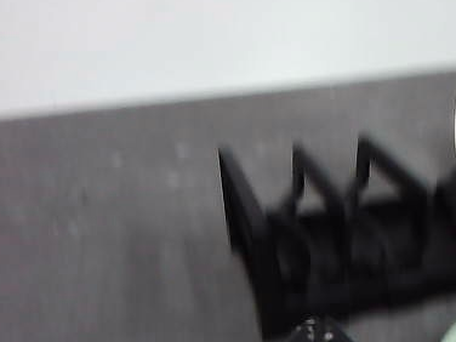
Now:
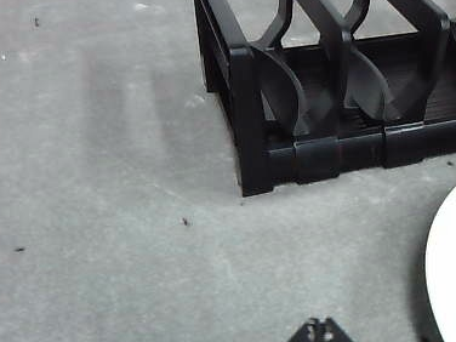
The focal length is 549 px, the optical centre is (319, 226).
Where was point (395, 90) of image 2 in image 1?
[394, 245]
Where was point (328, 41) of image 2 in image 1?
[333, 211]
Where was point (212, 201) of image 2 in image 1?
out of view
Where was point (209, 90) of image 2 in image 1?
[233, 253]
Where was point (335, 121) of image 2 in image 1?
[343, 274]
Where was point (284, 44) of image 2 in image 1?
[297, 213]
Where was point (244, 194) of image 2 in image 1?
[264, 340]
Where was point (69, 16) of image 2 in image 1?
[113, 192]
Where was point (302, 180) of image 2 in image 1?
hidden
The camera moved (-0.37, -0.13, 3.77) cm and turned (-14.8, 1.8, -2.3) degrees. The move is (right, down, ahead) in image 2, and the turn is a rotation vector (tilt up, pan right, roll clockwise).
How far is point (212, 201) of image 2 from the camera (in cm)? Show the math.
Same point in image 1: out of view, so can't triangulate
Estimated depth ≈ 27.3 cm
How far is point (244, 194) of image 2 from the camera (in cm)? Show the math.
Same point in image 1: (264, 340)
Lens distortion: small
With the camera's turn undone = (264, 340) rotated by (14.8, -1.8, 2.3) degrees = (246, 194)
Parallax in x = 246 - 244 = 2 px, too small to triangulate
Estimated depth ≈ 27.6 cm
